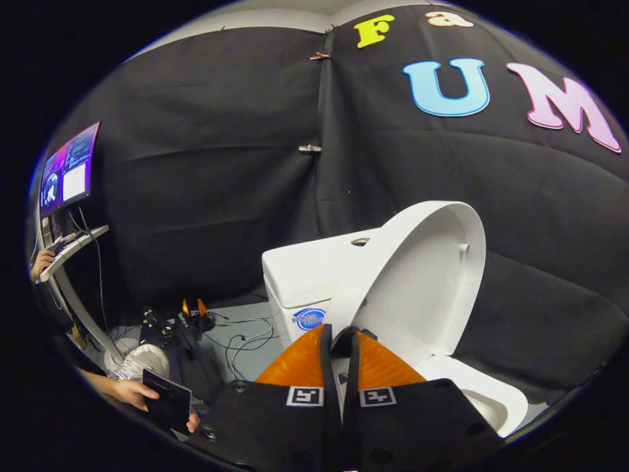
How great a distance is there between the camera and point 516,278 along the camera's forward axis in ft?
1.266

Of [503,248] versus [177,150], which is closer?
[503,248]

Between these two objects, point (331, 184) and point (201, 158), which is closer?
point (201, 158)

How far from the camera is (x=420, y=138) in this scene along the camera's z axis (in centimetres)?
62.5

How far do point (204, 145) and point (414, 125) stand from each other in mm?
845

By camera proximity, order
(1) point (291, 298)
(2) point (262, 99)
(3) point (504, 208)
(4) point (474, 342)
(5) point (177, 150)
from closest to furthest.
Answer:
(1) point (291, 298) < (3) point (504, 208) < (4) point (474, 342) < (5) point (177, 150) < (2) point (262, 99)

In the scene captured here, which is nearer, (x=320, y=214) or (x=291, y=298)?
(x=291, y=298)

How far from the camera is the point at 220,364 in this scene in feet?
2.258

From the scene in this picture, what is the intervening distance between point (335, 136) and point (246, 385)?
3.699ft

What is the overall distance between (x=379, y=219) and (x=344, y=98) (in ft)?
2.585

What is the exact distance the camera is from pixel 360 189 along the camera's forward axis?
972mm

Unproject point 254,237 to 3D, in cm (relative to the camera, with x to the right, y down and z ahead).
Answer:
(-28.5, 0.7, 99.1)

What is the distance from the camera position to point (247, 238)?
97.7 centimetres

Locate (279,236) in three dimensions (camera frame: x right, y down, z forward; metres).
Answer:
(-0.173, 0.005, 1.049)

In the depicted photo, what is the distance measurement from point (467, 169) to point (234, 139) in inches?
35.69

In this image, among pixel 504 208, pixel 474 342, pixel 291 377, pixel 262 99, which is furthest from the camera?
pixel 262 99

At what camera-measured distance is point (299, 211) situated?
1.064 metres

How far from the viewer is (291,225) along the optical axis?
1061 mm

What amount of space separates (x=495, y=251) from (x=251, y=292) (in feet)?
3.561

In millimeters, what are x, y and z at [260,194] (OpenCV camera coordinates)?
(-250, -217, 946)

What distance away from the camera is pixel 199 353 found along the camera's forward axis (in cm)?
63.1

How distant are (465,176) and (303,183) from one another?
737mm

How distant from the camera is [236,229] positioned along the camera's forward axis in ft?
3.097
